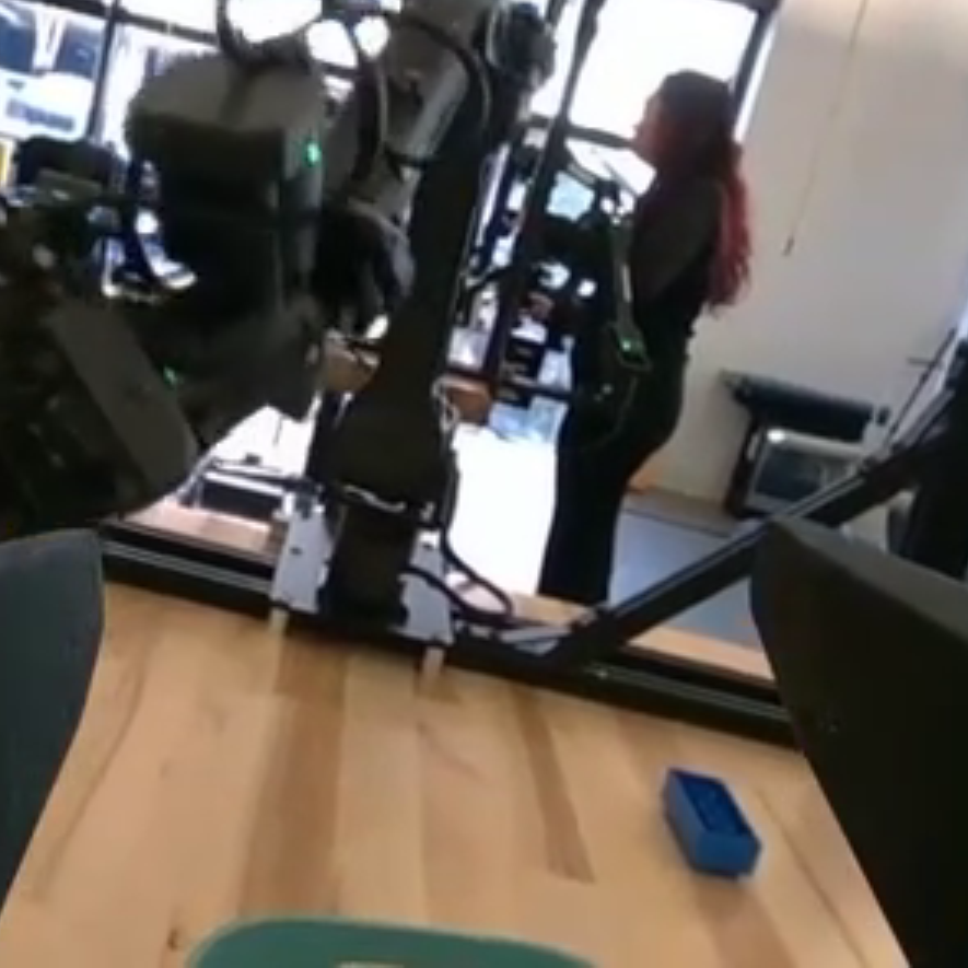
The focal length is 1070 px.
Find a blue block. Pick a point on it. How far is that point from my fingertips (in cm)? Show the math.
Where the fingertips would meet: at (431, 573), depth ≈ 11.0 cm
Blue block: at (720, 841), depth ≈ 55.1 cm
Ahead = object depth - fingertip depth = 55.1 - 11.0 = 44.1 cm
Right of the fingertips ≈ 19.2 cm
Down from the fingertips ≈ 21.8 cm
Straight-line distance = sqrt(ahead^2 + right^2 + down^2) = sqrt(44.1^2 + 19.2^2 + 21.8^2) = 52.8 cm
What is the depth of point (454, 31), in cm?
52.0
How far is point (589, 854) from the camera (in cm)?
54.0
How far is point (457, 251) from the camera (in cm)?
65.2
